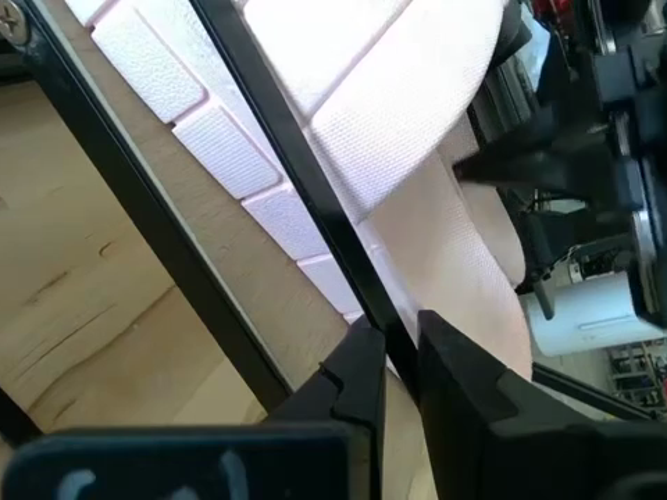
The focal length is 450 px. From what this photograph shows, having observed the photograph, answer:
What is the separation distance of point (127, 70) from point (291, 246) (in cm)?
5.6

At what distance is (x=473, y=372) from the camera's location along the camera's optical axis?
72 millimetres

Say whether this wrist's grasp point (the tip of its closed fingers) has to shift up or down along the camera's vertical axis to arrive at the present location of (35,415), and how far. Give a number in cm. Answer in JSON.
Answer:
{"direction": "down", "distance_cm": 5.0}

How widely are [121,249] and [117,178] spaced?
16.4 centimetres

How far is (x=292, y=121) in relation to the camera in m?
0.09

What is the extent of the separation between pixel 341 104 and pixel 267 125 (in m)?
0.02

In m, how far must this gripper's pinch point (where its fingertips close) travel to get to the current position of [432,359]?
0.02

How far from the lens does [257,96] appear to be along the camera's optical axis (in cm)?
8.9

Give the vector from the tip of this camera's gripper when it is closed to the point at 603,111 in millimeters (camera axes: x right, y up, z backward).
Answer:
(104, 81, -83)

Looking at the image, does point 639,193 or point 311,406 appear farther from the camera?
point 639,193

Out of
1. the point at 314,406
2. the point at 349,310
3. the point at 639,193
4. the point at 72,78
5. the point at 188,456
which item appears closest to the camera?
the point at 188,456

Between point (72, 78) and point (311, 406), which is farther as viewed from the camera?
point (72, 78)

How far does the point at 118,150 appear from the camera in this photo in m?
0.10

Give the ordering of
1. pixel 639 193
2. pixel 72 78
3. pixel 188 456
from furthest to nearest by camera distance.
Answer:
pixel 639 193 → pixel 72 78 → pixel 188 456

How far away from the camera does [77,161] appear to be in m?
0.24

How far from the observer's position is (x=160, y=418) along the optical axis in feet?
0.78

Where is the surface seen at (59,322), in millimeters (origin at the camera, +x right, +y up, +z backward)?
(-127, -34, -213)

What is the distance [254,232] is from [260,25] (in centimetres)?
5.0

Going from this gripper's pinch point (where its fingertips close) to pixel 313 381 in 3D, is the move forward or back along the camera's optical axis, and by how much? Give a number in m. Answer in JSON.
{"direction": "back", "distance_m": 0.038}

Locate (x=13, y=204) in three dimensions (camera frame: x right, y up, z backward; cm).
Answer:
(-14.6, 2.1, -21.1)

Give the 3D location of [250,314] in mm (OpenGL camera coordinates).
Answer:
(-20, -16, -110)

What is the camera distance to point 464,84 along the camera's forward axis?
98mm

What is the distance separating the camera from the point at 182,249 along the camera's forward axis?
10.4 centimetres

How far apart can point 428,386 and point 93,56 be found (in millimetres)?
97

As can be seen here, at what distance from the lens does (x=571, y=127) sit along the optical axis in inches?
7.84

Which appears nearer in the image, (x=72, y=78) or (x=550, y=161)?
(x=72, y=78)

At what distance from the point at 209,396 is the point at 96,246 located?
10.5 centimetres
